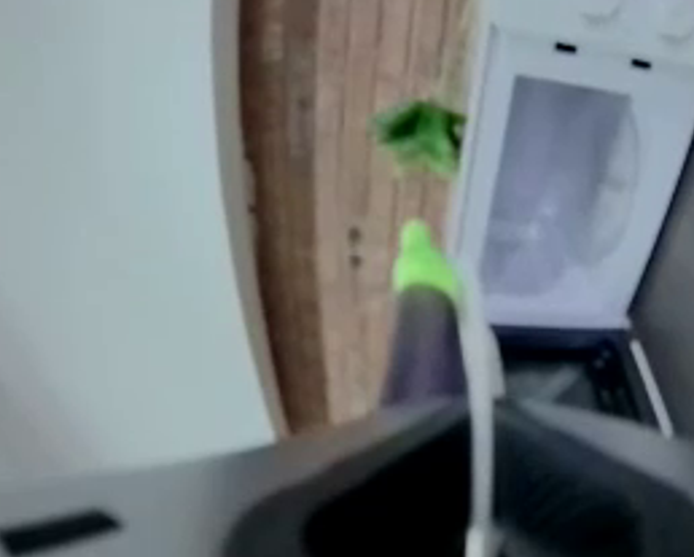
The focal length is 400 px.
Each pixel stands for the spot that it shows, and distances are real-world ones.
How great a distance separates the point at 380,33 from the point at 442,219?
0.39 m

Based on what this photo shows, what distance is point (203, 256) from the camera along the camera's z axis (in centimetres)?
86.2

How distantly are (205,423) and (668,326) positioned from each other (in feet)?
4.11

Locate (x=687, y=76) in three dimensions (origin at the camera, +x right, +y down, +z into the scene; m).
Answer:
(0.313, -0.187, 0.259)

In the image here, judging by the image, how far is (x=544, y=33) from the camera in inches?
10.14

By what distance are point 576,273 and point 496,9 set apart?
15.49 inches

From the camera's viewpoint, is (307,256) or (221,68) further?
(307,256)

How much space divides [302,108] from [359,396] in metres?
0.84

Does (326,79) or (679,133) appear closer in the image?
(679,133)

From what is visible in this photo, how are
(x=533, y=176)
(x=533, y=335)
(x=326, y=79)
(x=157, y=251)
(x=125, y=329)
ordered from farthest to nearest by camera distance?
(x=125, y=329)
(x=157, y=251)
(x=326, y=79)
(x=533, y=176)
(x=533, y=335)

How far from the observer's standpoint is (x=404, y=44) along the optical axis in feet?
2.11

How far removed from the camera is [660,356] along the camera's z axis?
37.0cm

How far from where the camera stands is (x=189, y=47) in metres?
0.61

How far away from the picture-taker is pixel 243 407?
3.800 feet

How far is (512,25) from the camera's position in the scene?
0.26 meters

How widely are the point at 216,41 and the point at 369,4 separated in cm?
26.8

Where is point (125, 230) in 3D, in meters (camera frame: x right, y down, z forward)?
(-0.481, -0.090, 0.880)

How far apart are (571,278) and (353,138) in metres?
0.49

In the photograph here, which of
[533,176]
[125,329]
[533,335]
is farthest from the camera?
[125,329]

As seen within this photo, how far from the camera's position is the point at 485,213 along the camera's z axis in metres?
0.40

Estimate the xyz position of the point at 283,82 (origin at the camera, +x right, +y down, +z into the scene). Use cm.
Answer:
(-13.6, -36.7, 74.1)

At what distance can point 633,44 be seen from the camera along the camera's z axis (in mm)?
239
